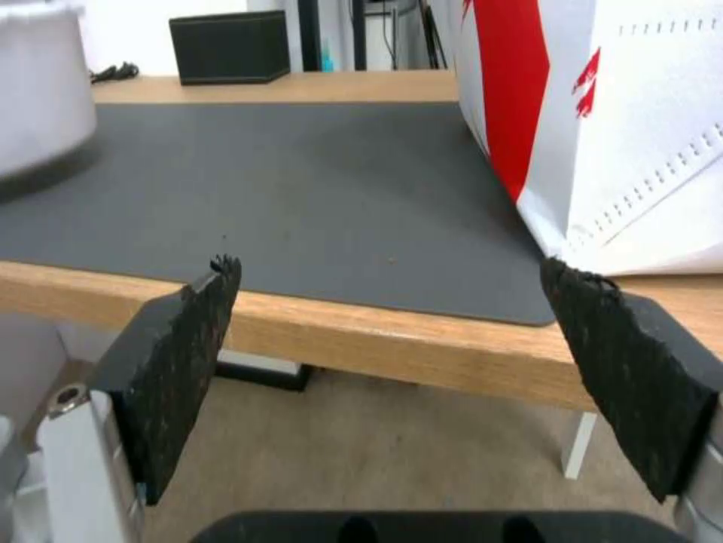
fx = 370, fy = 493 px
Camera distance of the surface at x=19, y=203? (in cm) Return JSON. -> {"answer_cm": 36.5}
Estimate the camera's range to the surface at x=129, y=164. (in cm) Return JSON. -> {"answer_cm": 42.5}
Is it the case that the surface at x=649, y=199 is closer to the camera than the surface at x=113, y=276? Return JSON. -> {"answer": true}
